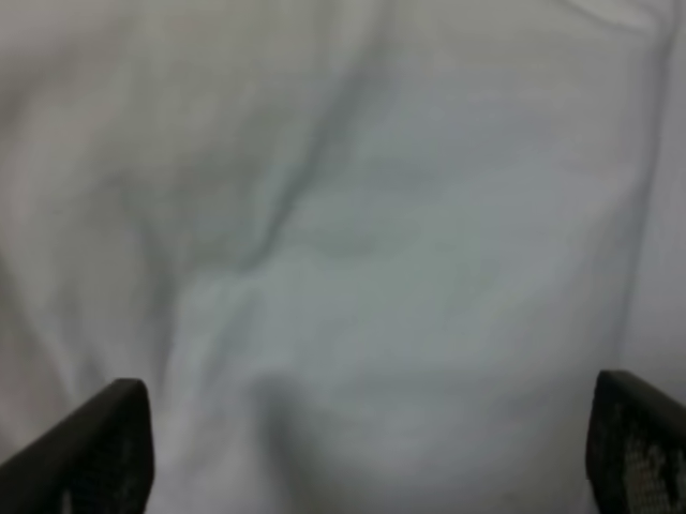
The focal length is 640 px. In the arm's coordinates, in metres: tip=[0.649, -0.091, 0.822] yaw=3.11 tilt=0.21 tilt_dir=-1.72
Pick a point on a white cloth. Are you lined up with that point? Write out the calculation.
White cloth: pixel (355, 235)
Where the gripper would land: (350, 324)
Offset right in the picture ≈ 0.001 m
Offset up in the picture ≈ 0.026 m
Picture right, in the arm's axes = (cos(yaw), sin(yaw)) = (cos(3.11), sin(3.11)) = (-1.000, 0.032)
Picture up, in the arm's axes = (-sin(yaw), cos(yaw)) = (-0.032, -1.000)
Move = offset right · picture right + offset up · picture up = 0.001 · (-1.000, 0.032) + 0.026 · (-0.032, -1.000) = (-0.002, -0.026) m
Goal = tip + move = (0.649, -0.091) + (-0.002, -0.026) = (0.647, -0.117) m
Distance to move = √((-0.002)² + (-0.026)²) = 0.026 m
Lined up (within 0.02 m)? 0.026 ≥ 0.02, so no
